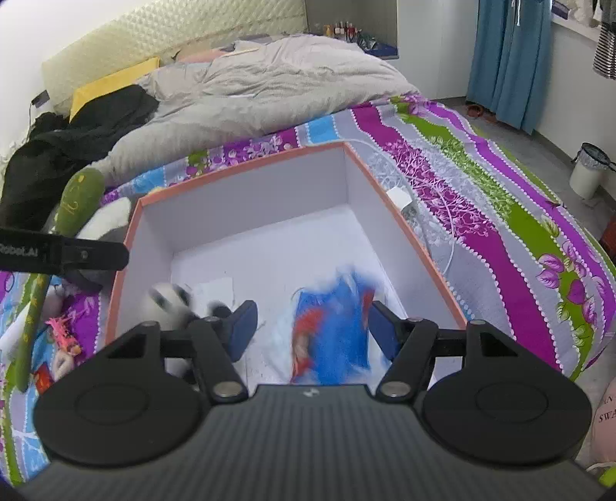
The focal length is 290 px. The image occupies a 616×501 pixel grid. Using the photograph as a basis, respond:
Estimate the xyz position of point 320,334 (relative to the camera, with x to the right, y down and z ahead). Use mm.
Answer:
(9, 92, 267)

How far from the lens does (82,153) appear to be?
536 mm

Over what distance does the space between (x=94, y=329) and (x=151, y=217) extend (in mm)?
218

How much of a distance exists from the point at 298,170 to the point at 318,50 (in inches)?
33.94

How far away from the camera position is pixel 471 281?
1.063 feet

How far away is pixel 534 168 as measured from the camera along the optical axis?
1.364m

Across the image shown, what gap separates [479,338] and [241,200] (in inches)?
14.85

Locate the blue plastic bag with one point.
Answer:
(333, 328)

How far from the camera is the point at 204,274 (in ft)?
1.317

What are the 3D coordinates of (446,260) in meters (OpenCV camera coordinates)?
(0.185, 0.028, 0.361)

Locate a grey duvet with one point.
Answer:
[250,93]

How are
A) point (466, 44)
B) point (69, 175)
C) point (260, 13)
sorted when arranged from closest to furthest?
1. point (69, 175)
2. point (260, 13)
3. point (466, 44)

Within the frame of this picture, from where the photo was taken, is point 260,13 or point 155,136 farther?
point 260,13

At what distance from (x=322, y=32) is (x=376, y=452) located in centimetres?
207.3

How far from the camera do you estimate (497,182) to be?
1.499 ft

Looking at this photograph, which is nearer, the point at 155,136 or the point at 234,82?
the point at 155,136

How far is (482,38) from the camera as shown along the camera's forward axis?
1.409 meters

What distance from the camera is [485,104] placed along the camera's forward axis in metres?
1.735

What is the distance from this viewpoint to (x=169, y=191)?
36.4cm
